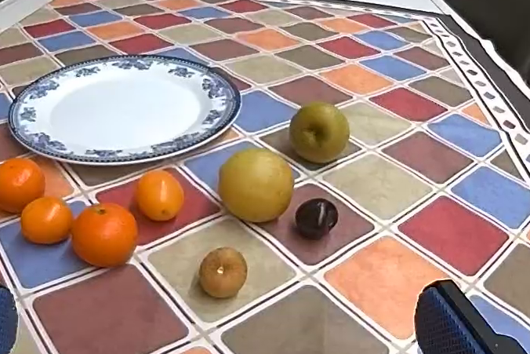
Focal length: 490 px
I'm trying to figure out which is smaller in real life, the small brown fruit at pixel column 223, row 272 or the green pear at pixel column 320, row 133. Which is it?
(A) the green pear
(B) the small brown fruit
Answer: B
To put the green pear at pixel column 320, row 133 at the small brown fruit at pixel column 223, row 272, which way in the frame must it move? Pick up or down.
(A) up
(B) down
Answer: B
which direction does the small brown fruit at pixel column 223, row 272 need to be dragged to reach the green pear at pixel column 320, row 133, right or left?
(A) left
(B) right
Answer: B
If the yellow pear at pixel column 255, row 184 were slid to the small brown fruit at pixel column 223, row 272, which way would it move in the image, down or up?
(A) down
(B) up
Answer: A
